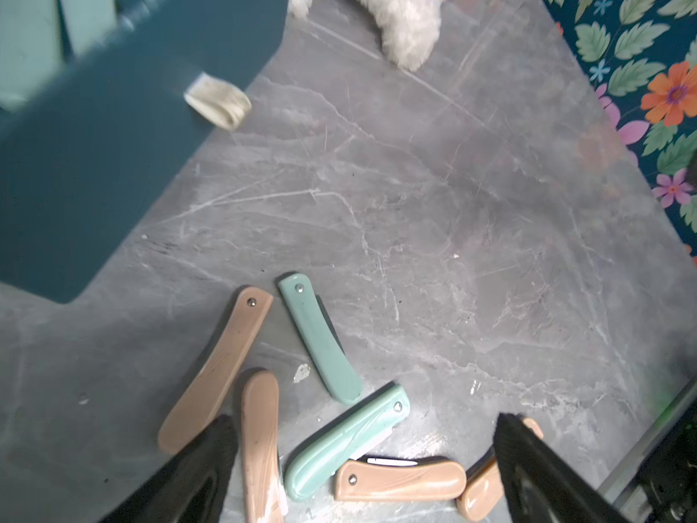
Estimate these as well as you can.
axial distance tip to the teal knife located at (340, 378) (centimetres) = 9
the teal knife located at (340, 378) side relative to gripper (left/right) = left
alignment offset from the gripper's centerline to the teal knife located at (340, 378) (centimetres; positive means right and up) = (-2, -8)
